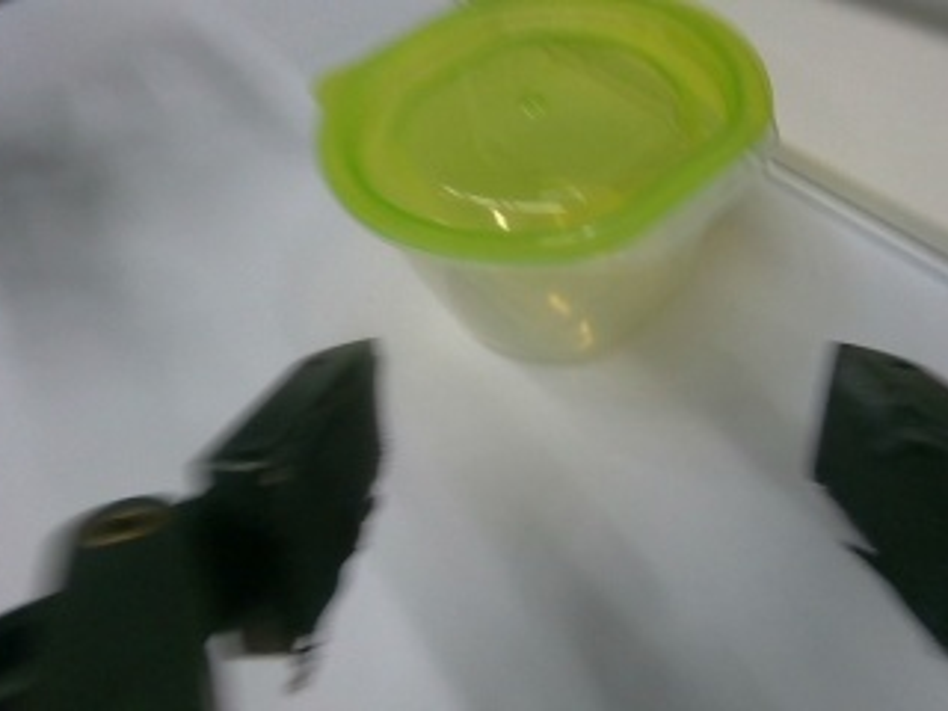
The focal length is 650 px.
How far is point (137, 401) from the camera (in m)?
0.197
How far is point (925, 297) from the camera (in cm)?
18.0
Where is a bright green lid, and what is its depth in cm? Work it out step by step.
Location: (525, 131)
Edges: (321, 130), (765, 130)
Size in pixels = 765 - 321 = 444 px
Physical size: about 10.1 cm
Distance = focal length * physical size / size in pixels = 650 * 10.1 / 444 = 14.8 cm
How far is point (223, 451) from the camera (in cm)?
6.7
